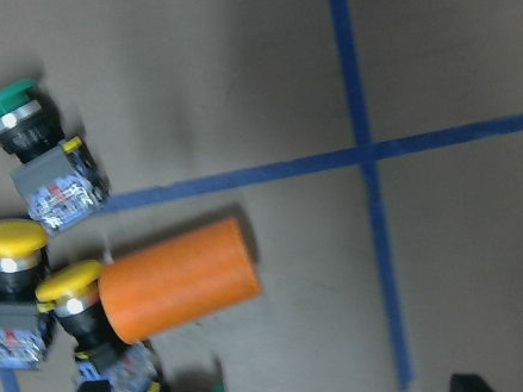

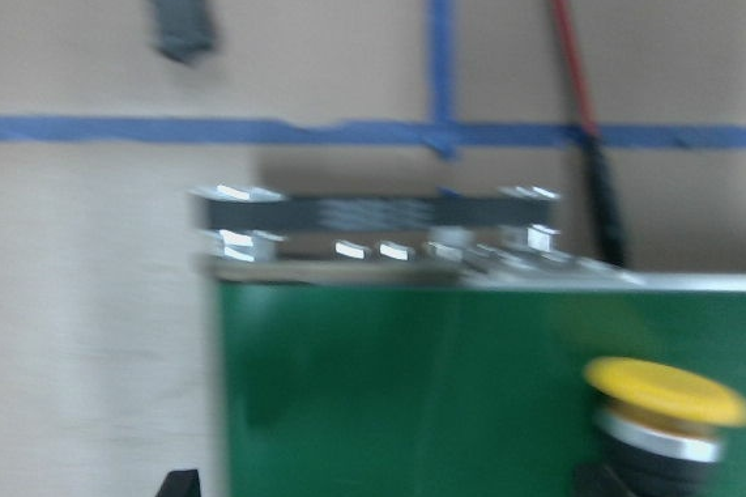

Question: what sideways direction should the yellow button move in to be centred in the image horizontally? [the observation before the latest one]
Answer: right

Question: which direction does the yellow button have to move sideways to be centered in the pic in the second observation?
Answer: left

